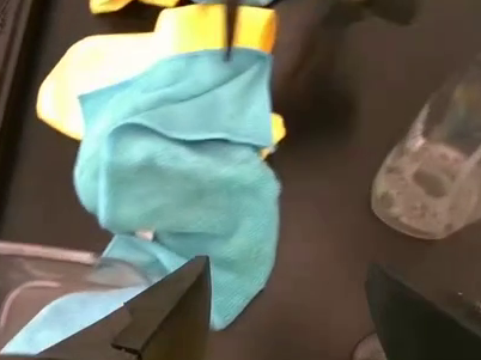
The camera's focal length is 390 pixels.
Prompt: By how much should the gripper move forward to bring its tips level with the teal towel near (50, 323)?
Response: 3 in

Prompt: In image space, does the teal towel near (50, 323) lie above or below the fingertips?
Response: below

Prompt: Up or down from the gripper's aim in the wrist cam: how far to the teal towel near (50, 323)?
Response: 3 in down

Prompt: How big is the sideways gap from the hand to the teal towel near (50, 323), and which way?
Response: 5 in left

